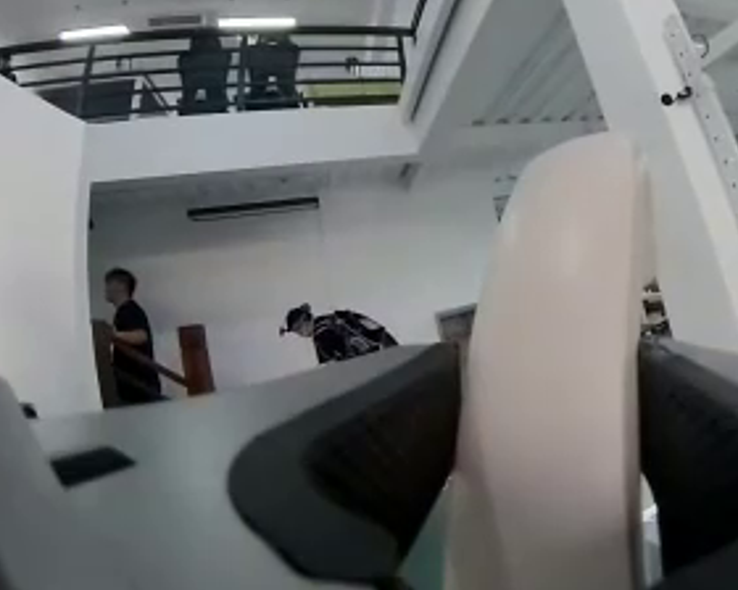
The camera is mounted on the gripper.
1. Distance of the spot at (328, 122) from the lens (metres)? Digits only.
3.09
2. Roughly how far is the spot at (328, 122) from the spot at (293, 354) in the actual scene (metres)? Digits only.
2.30
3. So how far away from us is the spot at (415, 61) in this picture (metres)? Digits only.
2.39
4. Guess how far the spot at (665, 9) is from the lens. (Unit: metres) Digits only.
0.66
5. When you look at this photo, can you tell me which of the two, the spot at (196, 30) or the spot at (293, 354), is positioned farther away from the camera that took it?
spot at (293, 354)
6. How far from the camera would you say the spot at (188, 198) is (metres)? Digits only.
4.30
